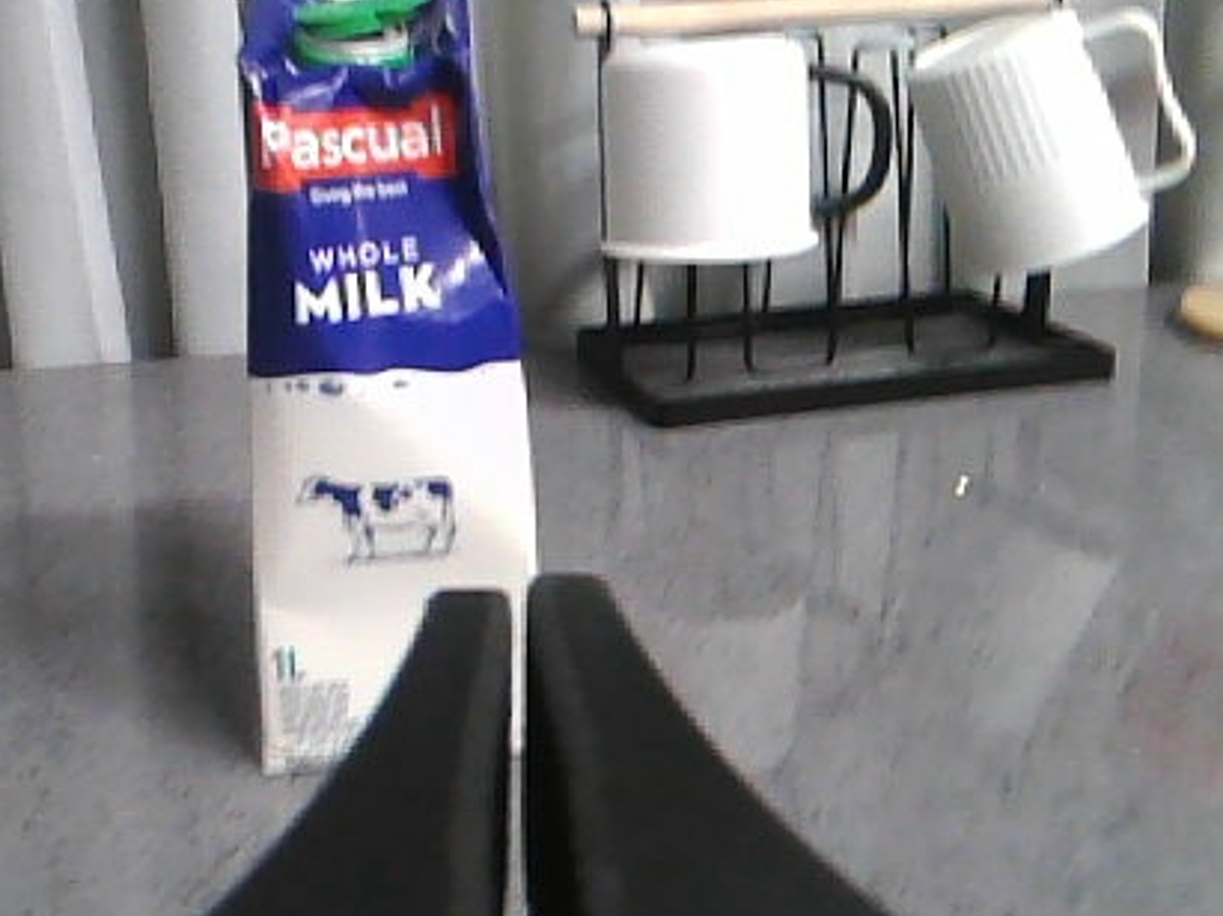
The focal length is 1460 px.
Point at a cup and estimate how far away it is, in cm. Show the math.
Position in the image: (1037, 182)
Edges: (936, 167), (1177, 99)
Apparent span = sqrt((1177 - 936)^2 + (167 - 99)^2) = 250 px
True span: about 10.7 cm
Depth = focal length * true span / apparent span = 1460 * 10.7 / 250 = 62.5 cm
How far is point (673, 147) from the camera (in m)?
0.598
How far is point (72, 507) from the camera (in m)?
0.569
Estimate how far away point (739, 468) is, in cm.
58.7
